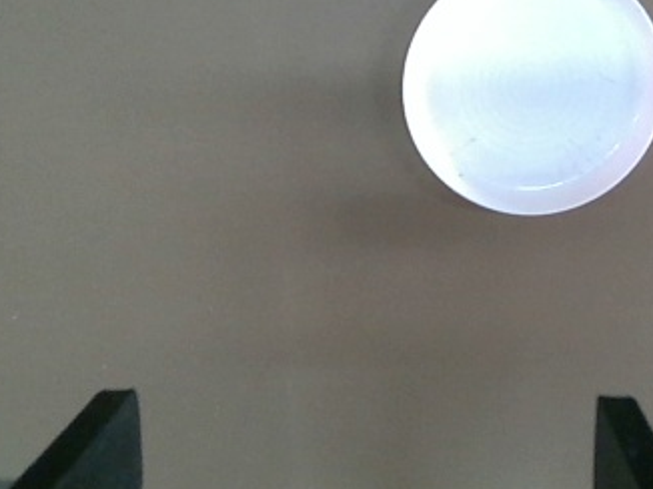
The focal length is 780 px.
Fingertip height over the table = 0.409 metres
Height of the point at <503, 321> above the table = 0.000 metres
